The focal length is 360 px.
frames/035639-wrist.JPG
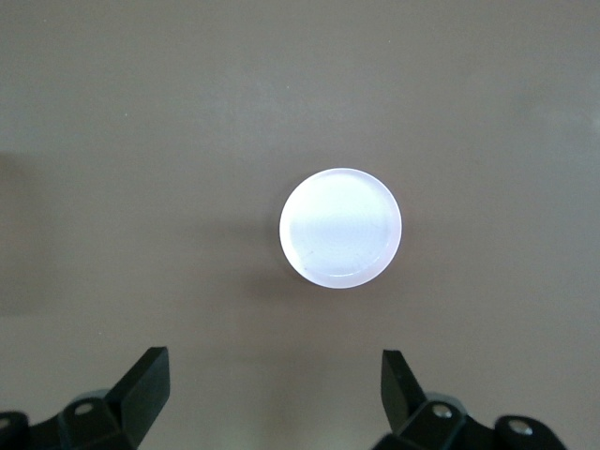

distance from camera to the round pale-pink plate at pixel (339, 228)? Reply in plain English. The camera is 22.1 inches from the round pale-pink plate at pixel (339, 228).
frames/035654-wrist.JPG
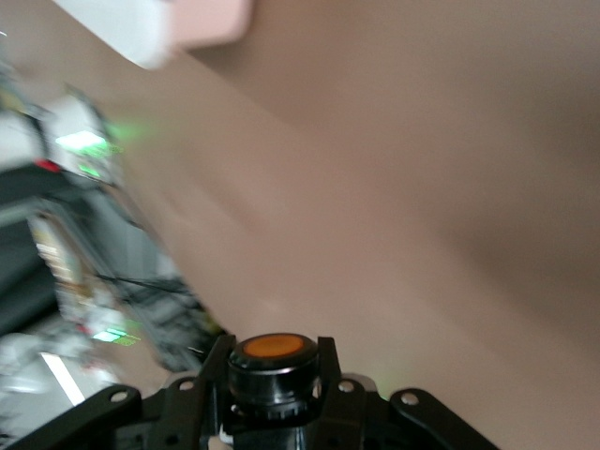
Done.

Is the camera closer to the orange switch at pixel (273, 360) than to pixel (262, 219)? yes
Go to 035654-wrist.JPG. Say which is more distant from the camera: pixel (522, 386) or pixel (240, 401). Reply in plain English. Pixel (522, 386) is further.
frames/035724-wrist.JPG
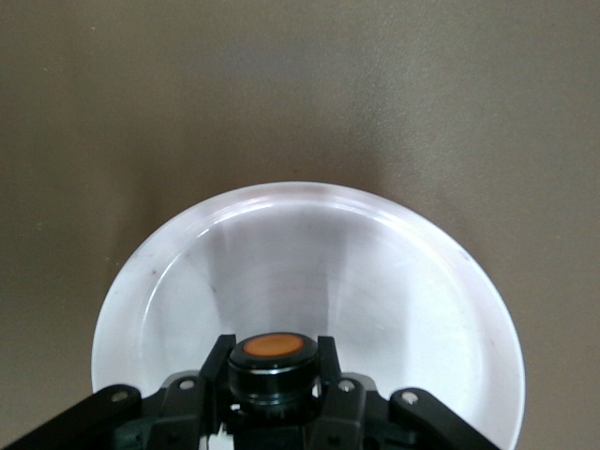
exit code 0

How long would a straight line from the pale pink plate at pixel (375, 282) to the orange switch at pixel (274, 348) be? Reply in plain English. Best guess: 2.0 inches.
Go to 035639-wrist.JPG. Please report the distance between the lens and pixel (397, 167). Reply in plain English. Somewhere near 21.8 inches.
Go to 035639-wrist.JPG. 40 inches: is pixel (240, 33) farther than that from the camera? no
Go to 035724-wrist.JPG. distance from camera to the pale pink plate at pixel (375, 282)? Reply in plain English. Maybe 6.2 inches.
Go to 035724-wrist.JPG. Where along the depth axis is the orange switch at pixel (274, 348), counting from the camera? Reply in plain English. 5.7 inches.
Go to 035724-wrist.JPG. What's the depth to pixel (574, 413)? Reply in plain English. It's 6.6 inches away.
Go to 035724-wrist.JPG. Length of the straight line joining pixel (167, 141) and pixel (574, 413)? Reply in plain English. roughly 8.8 inches
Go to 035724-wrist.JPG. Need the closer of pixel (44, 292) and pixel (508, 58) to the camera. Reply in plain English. Pixel (508, 58) is nearer the lens.
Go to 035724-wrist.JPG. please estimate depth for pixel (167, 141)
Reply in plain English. The camera is 6.2 inches from pixel (167, 141).
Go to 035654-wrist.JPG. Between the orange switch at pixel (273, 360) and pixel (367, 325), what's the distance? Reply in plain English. That's roughly 16.2 inches.
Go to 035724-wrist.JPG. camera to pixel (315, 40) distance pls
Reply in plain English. Its depth is about 5.7 inches.
